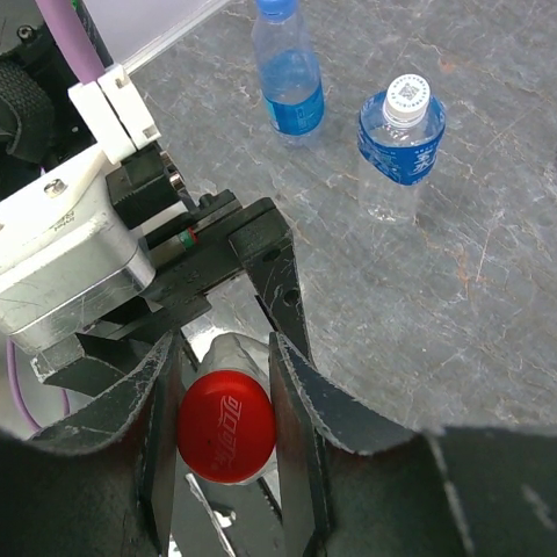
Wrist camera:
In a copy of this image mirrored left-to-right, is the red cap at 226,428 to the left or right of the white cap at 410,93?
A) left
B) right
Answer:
B)
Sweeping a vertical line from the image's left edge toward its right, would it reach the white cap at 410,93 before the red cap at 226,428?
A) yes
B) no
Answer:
B)
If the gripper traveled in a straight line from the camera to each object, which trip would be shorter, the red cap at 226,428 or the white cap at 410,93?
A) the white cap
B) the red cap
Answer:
B)
